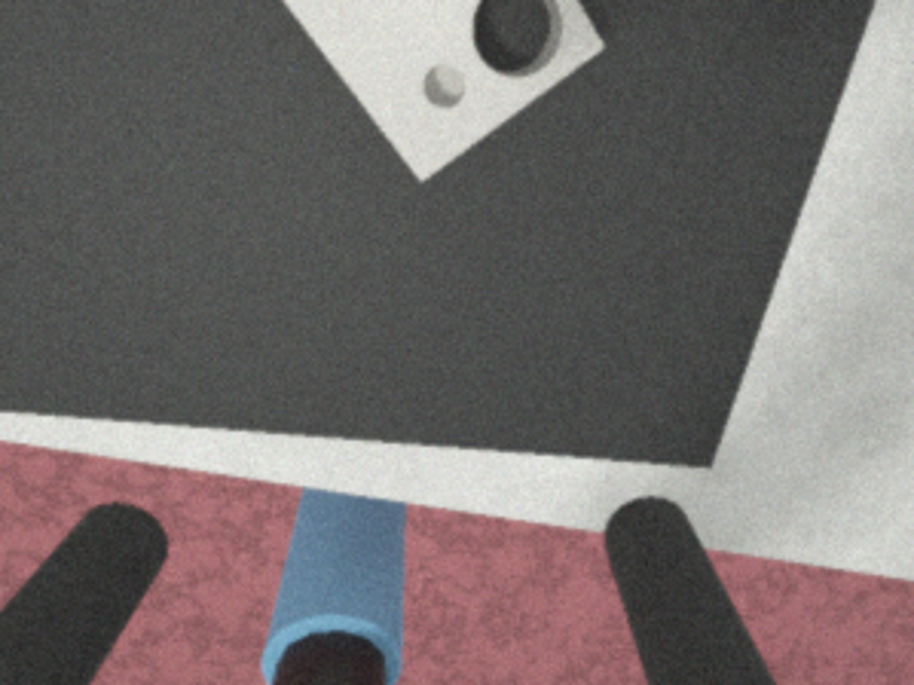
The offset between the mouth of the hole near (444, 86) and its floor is 2 cm.
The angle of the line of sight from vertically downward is 27 deg.
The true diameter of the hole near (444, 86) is 2 cm.
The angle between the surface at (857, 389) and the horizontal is 0 deg.
